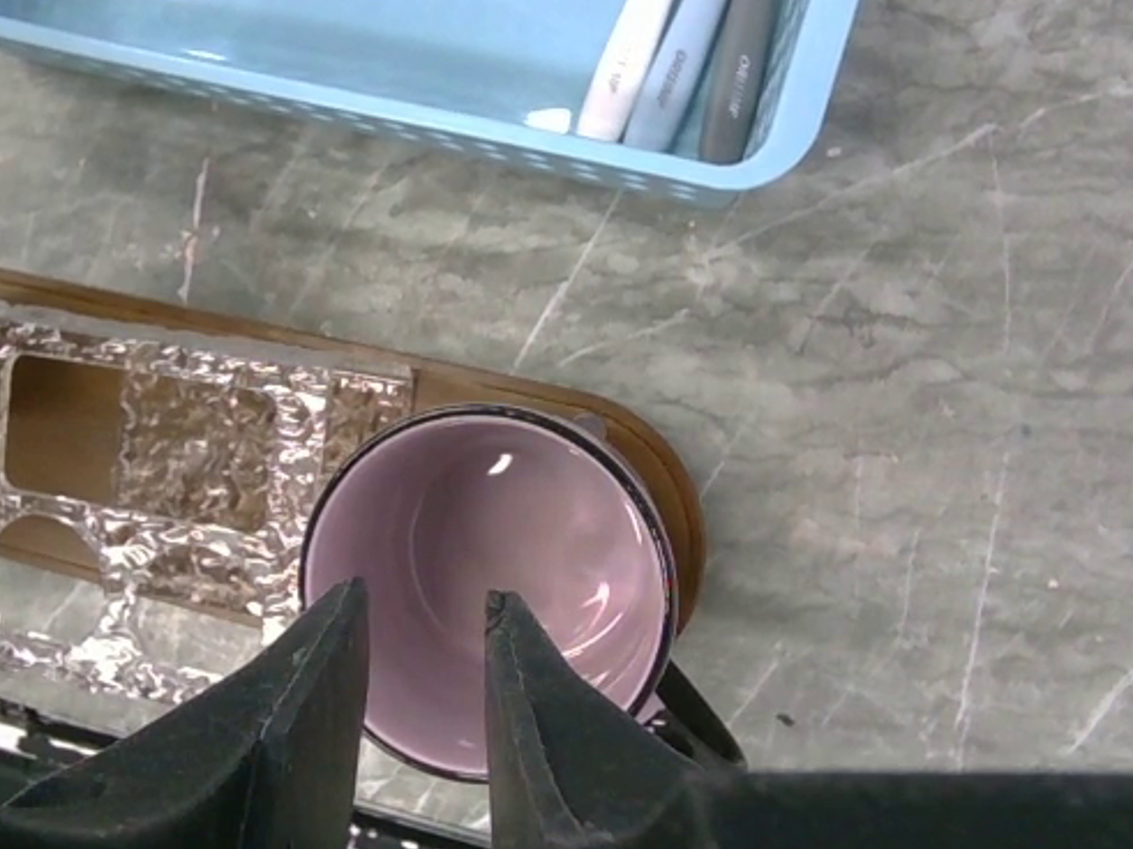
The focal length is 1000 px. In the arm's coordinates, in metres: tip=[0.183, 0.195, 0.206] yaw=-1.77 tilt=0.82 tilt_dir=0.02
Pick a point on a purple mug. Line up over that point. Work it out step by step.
Purple mug: pixel (485, 499)
Going straight down, the gripper lands at: (569, 505)
Offset right in the image ≈ -0.025 m
Offset up in the image ≈ 0.001 m
Image right, in the arm's axes = (cos(yaw), sin(yaw)) = (cos(-1.77), sin(-1.77)) = (-0.198, -0.980)
Image up, in the arm's axes = (-sin(yaw), cos(yaw)) = (0.980, -0.198)
Move = offset right · image right + offset up · image up = -0.025 · (-0.198, -0.980) + 0.001 · (0.980, -0.198) = (0.006, 0.024) m
Goal = tip + move = (0.183, 0.195) + (0.006, 0.024) = (0.189, 0.219) m
Length of the move = √(0.006² + 0.024²) = 0.025 m
Lined up before the move (within 0.02 m)? 0.025 ≥ 0.02, so no
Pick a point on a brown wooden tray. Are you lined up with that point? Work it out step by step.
Brown wooden tray: pixel (63, 395)
Going straight down, the gripper lands at: (569, 505)
Offset right in the image ≈ -0.120 m
Offset up in the image ≈ 0.033 m
Image right, in the arm's axes = (cos(yaw), sin(yaw)) = (cos(-1.77), sin(-1.77)) = (-0.198, -0.980)
Image up, in the arm's axes = (-sin(yaw), cos(yaw)) = (0.980, -0.198)
Move = offset right · image right + offset up · image up = -0.120 · (-0.198, -0.980) + 0.033 · (0.980, -0.198) = (0.056, 0.111) m
Goal = tip + move = (0.183, 0.195) + (0.056, 0.111) = (0.239, 0.306) m
Length of the move = √(0.056² + 0.111²) = 0.124 m
Lined up (within 0.02 m)? 0.124 ≥ 0.02, so no
